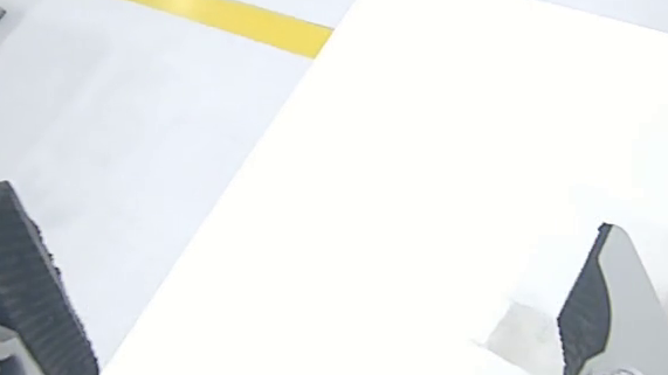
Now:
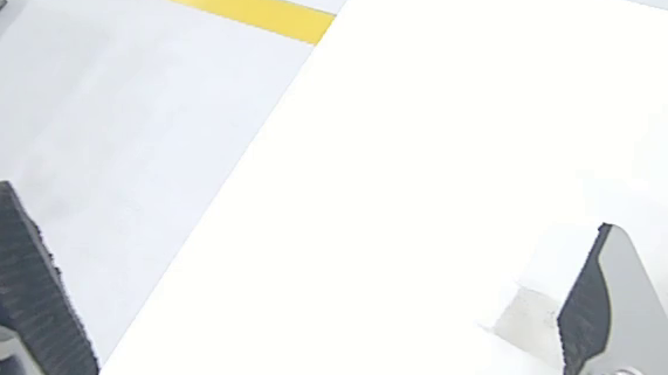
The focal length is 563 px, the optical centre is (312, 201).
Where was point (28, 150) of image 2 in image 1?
[25, 159]
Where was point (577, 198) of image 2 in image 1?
[568, 213]
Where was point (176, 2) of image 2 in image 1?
[174, 15]
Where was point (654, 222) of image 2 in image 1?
[644, 238]
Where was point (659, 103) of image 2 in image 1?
[648, 121]
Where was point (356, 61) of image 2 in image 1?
[352, 76]
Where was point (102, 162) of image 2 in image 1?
[98, 173]
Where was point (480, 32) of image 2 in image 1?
[473, 49]
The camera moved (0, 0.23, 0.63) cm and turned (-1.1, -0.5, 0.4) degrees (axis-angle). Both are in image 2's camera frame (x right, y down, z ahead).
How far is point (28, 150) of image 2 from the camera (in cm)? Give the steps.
Same point in image 1: (25, 159)
Lens distortion: small
Corrected for the turn = (25, 159) rotated by (1.1, 0.5, -0.4) degrees = (30, 150)
Shift in x = 30 - 28 = 2 px, too small to triangulate
Depth by eye: about 141.0 cm
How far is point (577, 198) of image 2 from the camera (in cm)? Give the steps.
Same point in image 1: (568, 213)
Lens distortion: small
Corrected for the turn = (568, 213) rotated by (1.1, 0.5, -0.4) degrees = (574, 200)
Shift in x = 574 - 577 = -3 px, too small to triangulate
Depth by eye: about 45.3 cm
